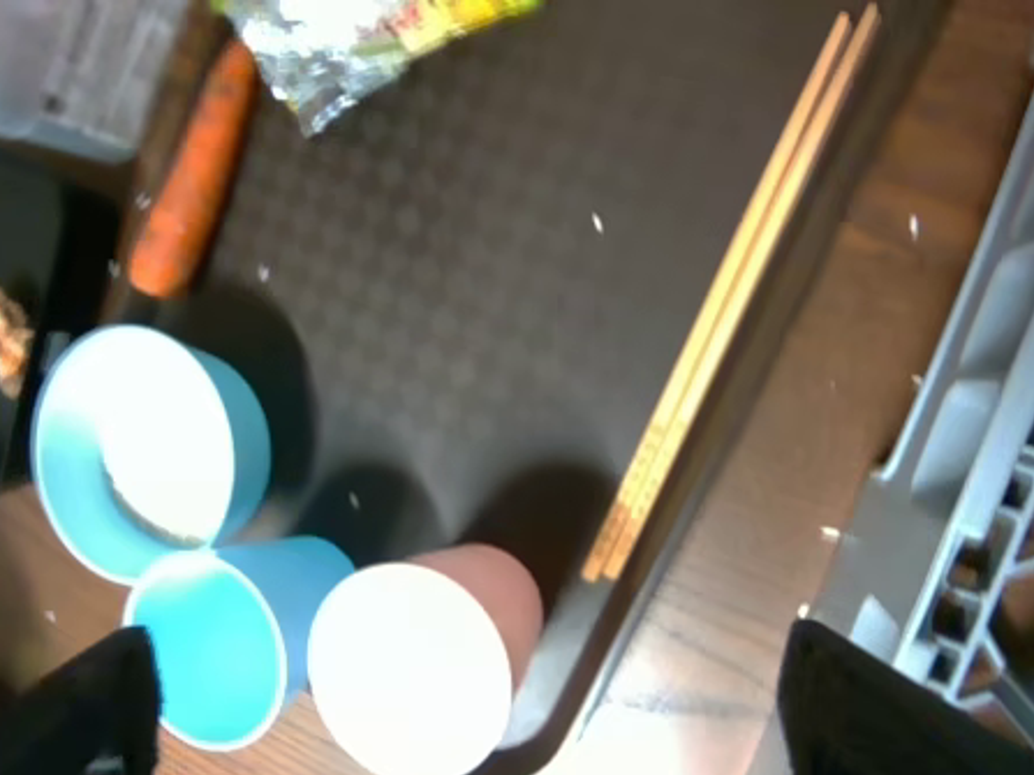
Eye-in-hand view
Operator: If an object sitting exactly at the photo's centre swapped places with the orange carrot, which way would that object move, right or left? Answer in JSON.
Robot: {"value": "left"}
Operator: Want the orange carrot farther from the image centre? Push it from which side, right or left? Answer in JSON.
Robot: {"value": "right"}
